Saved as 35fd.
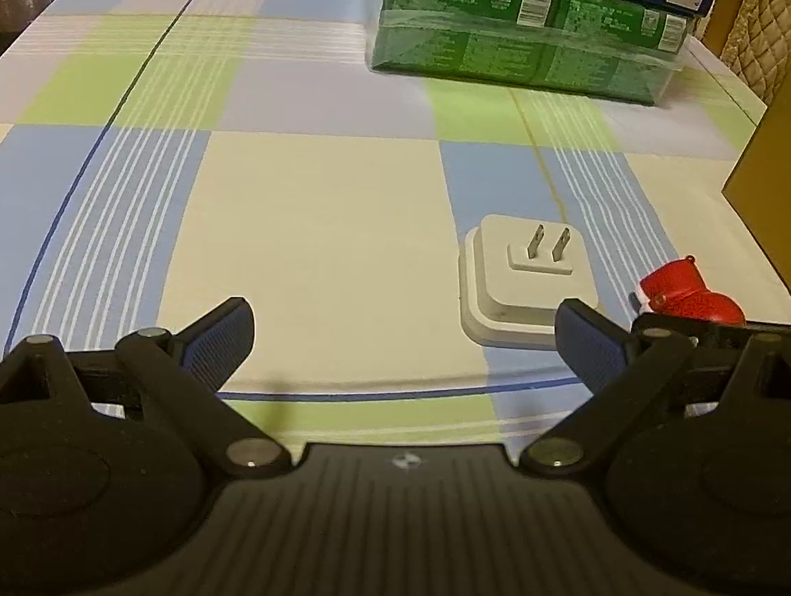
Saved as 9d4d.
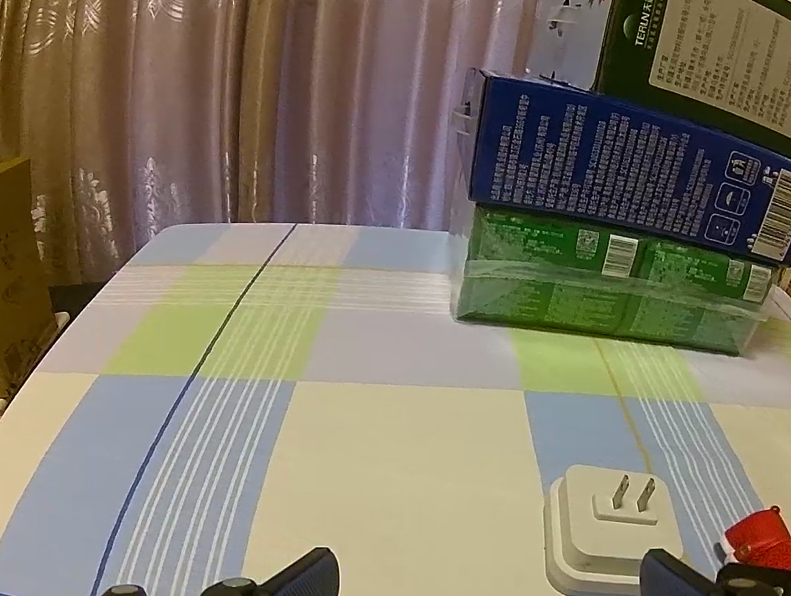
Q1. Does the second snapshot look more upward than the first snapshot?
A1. yes

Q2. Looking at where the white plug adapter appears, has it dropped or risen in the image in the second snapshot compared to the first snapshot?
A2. dropped

